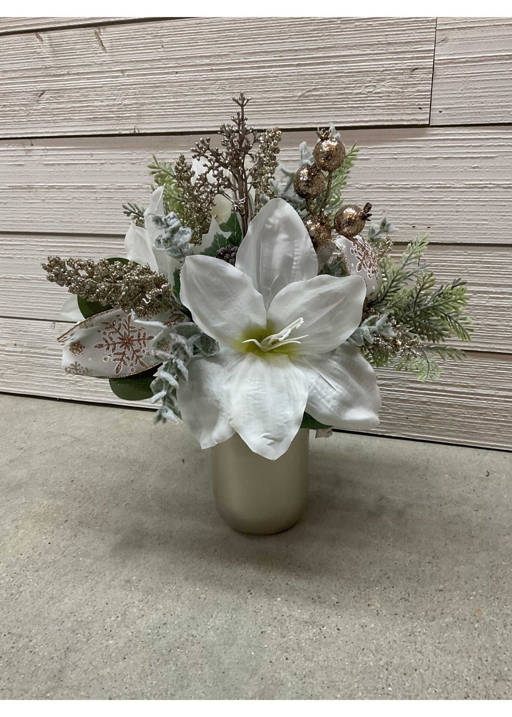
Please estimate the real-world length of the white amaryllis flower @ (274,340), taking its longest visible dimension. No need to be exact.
210 mm
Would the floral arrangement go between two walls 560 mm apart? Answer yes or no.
Yes
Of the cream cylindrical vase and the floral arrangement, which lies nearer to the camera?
The floral arrangement
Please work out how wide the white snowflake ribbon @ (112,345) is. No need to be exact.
58 mm
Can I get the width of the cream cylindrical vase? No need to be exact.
96 mm
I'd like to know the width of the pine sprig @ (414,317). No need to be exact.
99 mm
